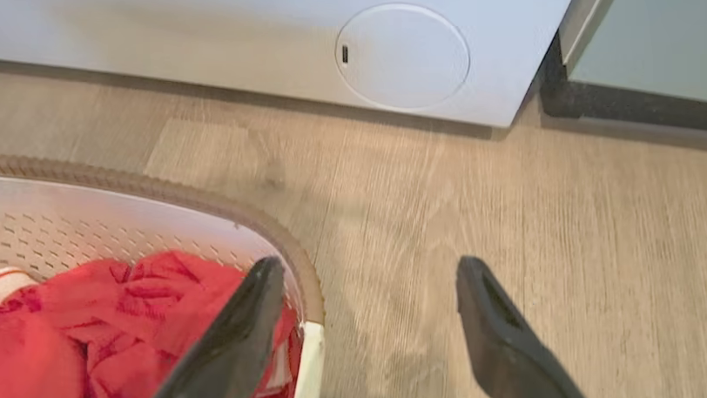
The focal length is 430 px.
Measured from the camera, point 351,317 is 14.1 inches away.
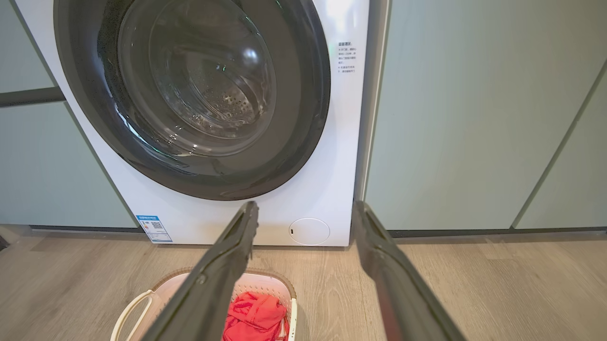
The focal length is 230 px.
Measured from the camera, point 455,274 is 23.9 inches away.
